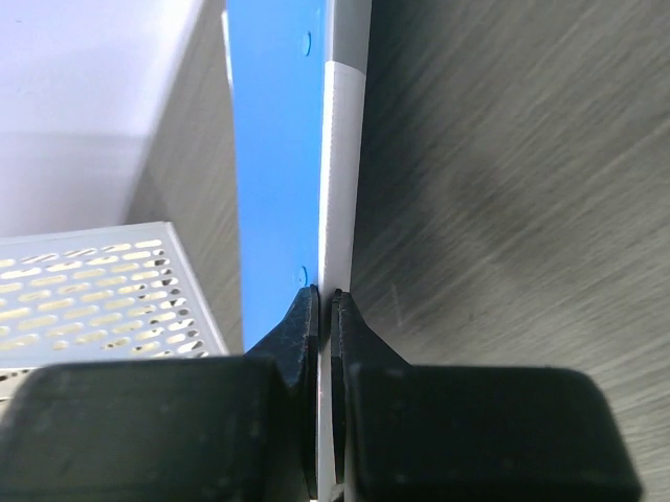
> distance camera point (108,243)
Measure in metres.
0.405 metres, roughly.
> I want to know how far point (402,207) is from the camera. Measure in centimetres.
About 25.0 centimetres.
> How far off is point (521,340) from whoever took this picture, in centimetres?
Its depth is about 21.4 centimetres.
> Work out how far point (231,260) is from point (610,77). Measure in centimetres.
Best guess: 31.6 centimetres.
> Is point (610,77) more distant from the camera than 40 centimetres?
No.
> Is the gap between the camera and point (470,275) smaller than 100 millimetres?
No.
